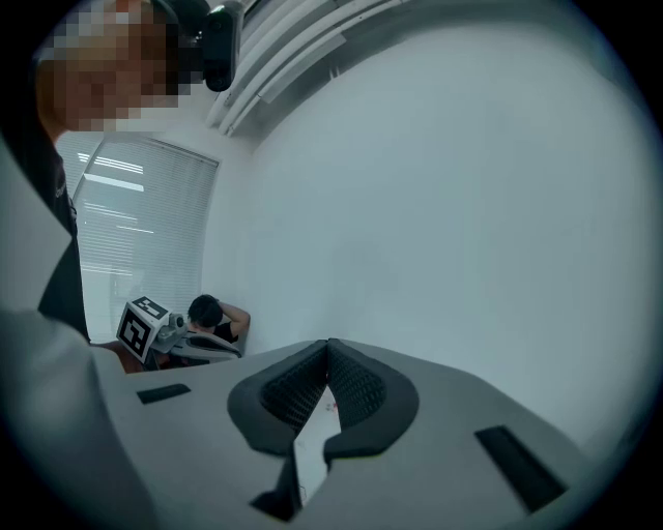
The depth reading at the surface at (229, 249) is 113.9 cm.
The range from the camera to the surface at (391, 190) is 48.6 cm.
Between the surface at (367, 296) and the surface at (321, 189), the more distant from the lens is the surface at (321, 189).
